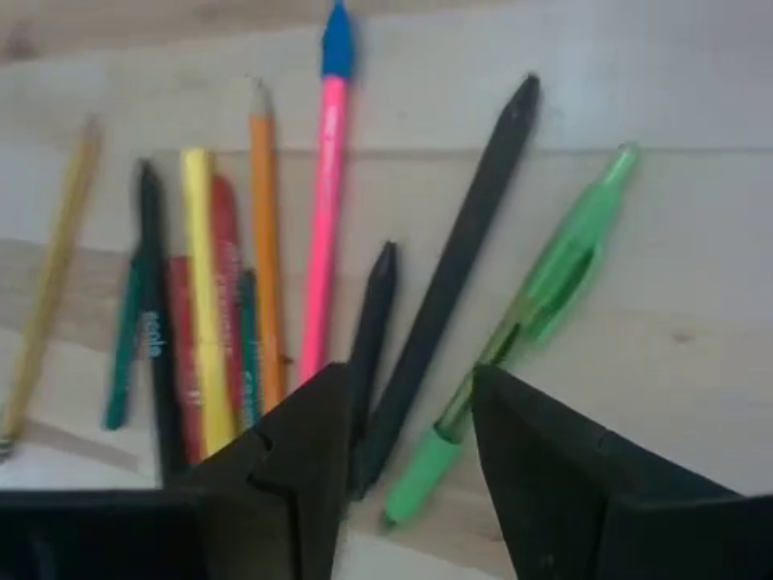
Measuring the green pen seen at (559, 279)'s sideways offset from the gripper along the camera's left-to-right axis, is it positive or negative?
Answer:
positive
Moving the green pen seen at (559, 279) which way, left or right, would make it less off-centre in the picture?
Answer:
left
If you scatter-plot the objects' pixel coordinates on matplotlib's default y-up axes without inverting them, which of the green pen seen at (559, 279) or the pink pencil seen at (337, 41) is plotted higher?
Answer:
the green pen
